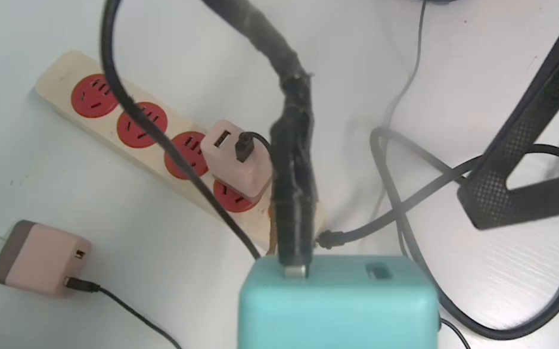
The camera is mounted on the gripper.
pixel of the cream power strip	x=58, y=85
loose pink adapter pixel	x=42, y=259
